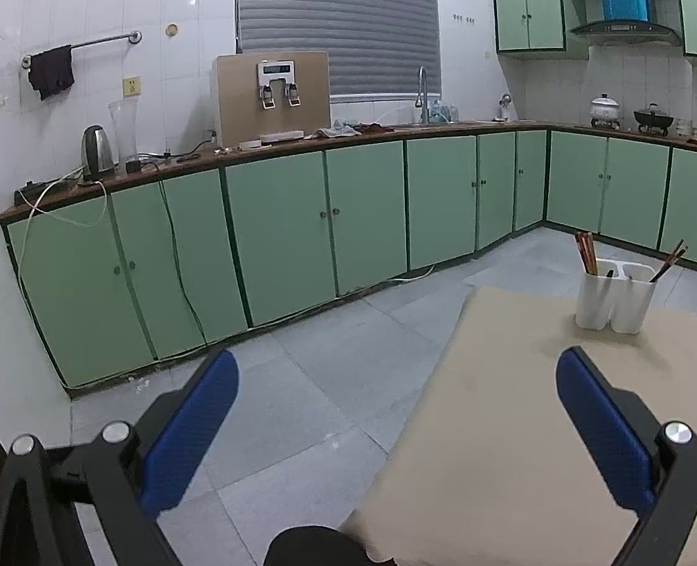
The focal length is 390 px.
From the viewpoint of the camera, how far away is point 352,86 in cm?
207.6

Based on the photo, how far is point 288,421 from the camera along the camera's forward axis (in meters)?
1.222

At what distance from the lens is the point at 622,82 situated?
210.7 centimetres

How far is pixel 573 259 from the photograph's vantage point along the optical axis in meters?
2.106

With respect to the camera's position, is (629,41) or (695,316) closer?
(695,316)

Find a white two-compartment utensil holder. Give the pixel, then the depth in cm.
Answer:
(616, 296), 59.4 cm

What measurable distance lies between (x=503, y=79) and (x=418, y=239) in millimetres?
1821

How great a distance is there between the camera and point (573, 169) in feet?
7.568

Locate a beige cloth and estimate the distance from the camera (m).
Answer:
(553,432), 0.454 m

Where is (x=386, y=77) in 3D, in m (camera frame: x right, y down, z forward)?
(0.214, -1.275, 2.167)

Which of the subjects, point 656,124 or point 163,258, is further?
point 656,124

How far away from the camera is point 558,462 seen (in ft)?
1.337

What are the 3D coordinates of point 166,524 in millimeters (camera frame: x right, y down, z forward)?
(-526, 680, 845)

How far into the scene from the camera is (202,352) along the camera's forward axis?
5.130 ft

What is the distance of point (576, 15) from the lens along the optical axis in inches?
79.63

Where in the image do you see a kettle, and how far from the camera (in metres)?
(97, 152), 1.303 metres

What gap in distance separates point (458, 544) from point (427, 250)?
1805mm

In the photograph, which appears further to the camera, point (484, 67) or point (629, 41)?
point (484, 67)

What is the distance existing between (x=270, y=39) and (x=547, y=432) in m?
2.066

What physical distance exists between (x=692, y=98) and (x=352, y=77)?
240.8 centimetres
